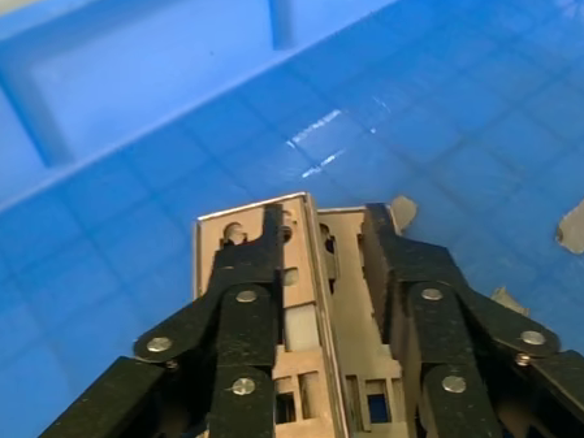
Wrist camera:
Say the depth of the blue tray at 126,63. Measure in mm. Just the number. Write "missing" for anything that's not in the picture. Answer: 234
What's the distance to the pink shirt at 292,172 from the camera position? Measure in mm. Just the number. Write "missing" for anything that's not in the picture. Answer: missing
